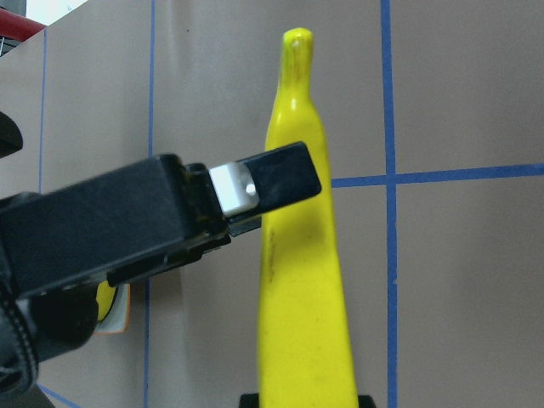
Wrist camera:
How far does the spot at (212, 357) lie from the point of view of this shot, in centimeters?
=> It's about 54.1 centimeters away.
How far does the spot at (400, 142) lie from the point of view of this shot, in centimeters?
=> It's about 39.6 centimeters away.
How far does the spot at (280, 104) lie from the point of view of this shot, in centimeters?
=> It's about 18.7 centimeters away.
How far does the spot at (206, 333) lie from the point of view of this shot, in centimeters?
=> It's about 55.1 centimeters away.
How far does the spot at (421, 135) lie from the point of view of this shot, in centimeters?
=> It's about 38.4 centimeters away.
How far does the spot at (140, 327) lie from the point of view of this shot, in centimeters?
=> It's about 64.2 centimeters away.
